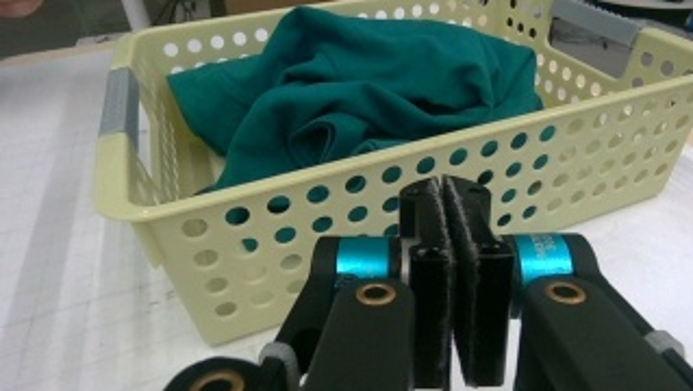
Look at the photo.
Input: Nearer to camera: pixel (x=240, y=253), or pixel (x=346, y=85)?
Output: Pixel (x=240, y=253).
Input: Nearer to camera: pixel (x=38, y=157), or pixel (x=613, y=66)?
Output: Pixel (x=38, y=157).
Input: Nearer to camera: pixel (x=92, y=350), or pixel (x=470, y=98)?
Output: Pixel (x=92, y=350).
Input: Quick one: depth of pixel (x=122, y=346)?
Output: 8.4 inches.
